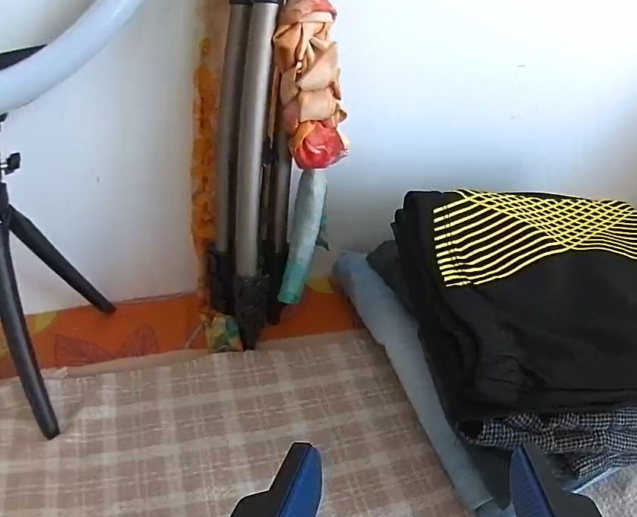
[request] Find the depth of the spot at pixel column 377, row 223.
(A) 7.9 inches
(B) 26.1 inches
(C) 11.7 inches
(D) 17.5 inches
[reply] D
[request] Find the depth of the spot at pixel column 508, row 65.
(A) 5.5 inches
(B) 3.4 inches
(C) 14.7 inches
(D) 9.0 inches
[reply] C
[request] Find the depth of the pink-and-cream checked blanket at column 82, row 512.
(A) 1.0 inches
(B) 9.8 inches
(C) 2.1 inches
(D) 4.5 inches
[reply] B
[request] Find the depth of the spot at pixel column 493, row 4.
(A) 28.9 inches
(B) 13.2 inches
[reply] B
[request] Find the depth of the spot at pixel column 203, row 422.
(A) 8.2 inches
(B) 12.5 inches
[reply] B
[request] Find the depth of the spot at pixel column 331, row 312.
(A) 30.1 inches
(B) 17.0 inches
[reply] B
